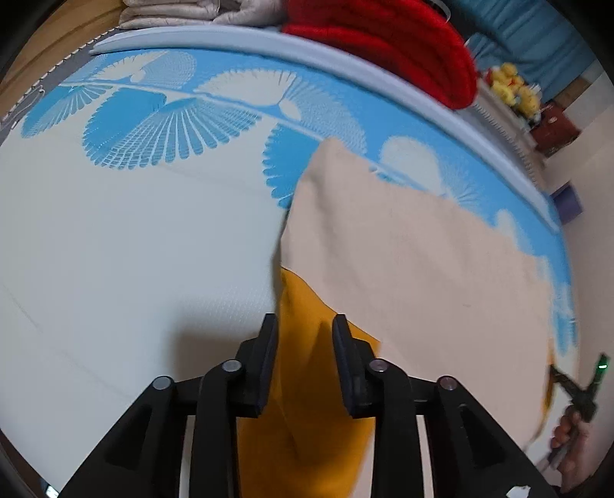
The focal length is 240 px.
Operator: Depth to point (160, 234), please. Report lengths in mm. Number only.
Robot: 177
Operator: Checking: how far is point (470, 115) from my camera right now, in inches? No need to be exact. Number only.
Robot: 24
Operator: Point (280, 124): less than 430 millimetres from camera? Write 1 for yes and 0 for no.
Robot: 1
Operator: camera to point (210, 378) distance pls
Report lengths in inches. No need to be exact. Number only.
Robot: 3
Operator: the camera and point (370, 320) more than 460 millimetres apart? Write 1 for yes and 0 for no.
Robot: 0
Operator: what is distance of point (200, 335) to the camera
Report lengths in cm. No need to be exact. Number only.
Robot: 16
